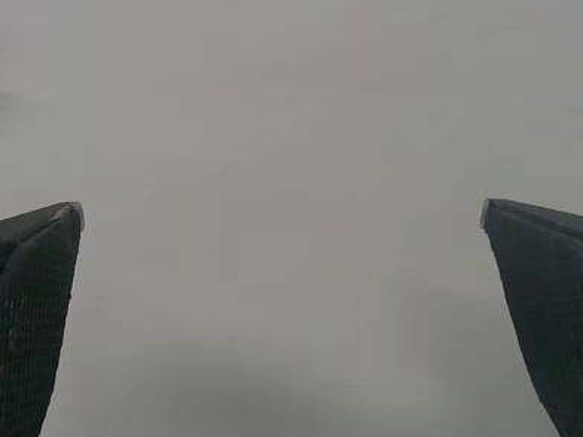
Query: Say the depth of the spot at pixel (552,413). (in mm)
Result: Approx. 85 mm
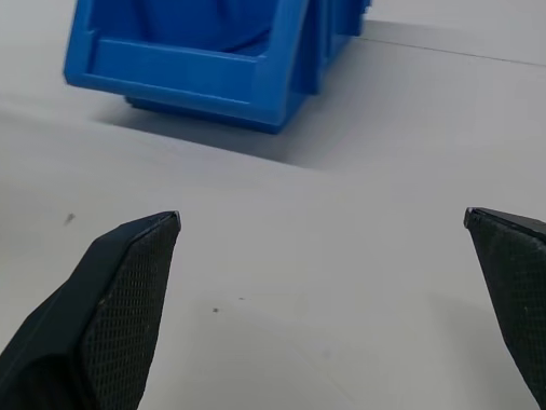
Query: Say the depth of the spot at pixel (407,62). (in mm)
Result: Approx. 284 mm
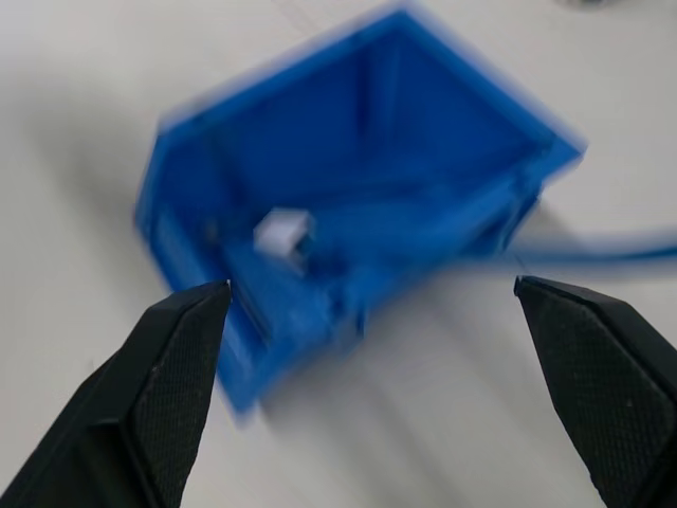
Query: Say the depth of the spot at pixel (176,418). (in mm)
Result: Approx. 68 mm
